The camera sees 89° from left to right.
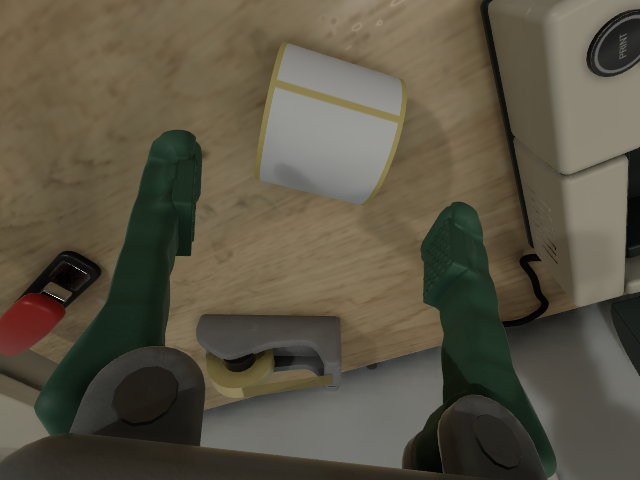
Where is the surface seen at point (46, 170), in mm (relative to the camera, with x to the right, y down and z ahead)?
(-206, -52, 244)

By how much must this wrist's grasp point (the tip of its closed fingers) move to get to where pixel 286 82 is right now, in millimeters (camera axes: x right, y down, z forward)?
(-16, -53, 10)

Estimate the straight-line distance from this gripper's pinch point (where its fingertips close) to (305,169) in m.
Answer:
0.033

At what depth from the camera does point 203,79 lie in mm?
202

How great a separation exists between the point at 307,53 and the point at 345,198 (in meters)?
0.074

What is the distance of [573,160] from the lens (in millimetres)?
152

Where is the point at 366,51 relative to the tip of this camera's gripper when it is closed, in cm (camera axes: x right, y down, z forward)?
(2.6, -9.4, 5.6)

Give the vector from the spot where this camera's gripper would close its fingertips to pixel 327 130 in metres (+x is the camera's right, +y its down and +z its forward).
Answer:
(0.002, -0.033, 0.015)

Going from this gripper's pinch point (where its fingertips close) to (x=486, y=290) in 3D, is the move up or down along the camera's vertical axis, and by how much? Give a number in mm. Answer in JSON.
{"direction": "down", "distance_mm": 33}

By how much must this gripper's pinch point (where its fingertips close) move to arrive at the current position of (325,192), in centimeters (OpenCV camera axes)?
(0.2, -0.9, 4.3)

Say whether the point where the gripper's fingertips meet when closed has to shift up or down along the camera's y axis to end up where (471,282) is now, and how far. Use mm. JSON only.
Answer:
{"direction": "down", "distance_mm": 31}

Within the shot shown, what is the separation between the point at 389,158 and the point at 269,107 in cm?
6.1

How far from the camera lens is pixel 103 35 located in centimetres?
18.8

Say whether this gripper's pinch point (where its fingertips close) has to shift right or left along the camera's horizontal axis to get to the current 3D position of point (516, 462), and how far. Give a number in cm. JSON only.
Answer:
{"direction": "right", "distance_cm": 3.5}

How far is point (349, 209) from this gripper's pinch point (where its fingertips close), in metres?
0.128

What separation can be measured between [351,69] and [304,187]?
0.062m

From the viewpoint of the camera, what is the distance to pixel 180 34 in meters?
0.187

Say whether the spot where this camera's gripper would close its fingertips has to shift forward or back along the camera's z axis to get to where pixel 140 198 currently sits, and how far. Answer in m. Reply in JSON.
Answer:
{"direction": "back", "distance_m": 0.043}

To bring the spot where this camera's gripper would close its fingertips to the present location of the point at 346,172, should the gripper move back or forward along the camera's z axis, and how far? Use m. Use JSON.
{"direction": "forward", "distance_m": 0.026}

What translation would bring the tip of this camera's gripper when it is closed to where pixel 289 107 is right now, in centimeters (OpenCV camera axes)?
(-1.5, -4.2, 1.1)
